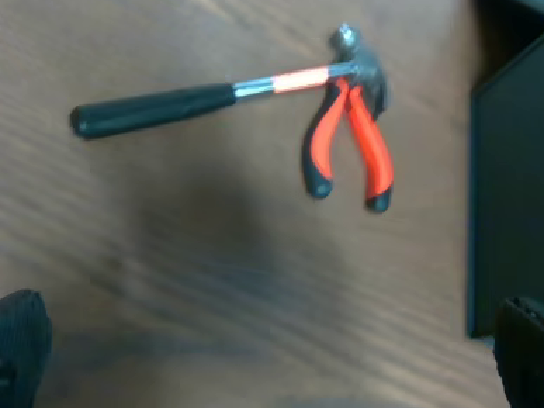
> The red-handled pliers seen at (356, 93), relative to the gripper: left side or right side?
I'd say right.
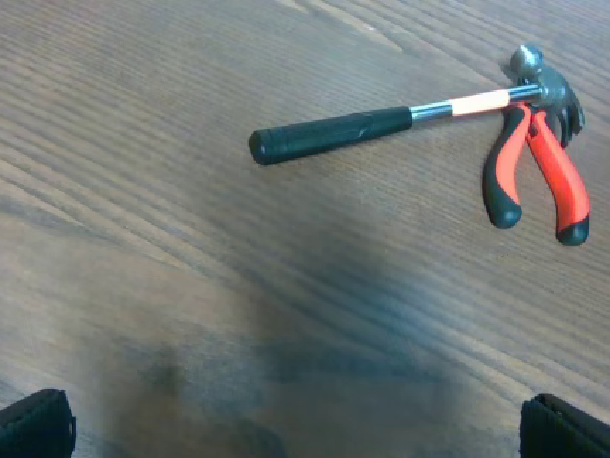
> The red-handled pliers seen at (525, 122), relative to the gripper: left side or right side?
I'd say right.
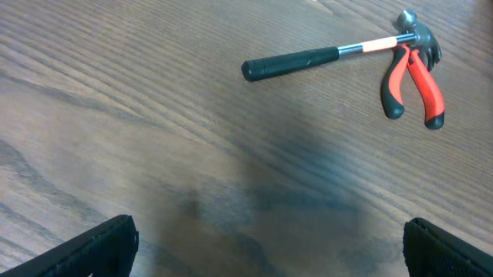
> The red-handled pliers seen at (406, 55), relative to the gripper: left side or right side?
I'd say right.
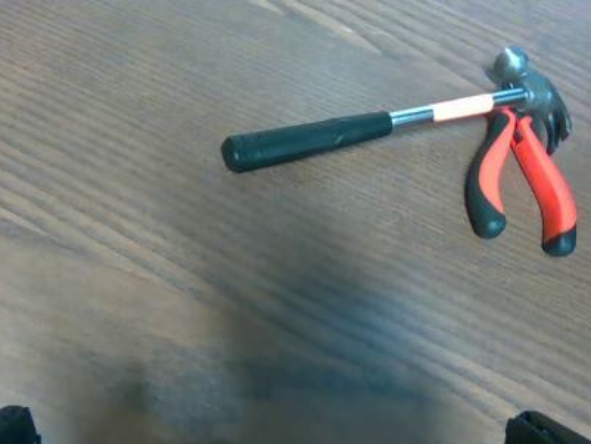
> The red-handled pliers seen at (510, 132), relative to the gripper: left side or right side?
I'd say right.
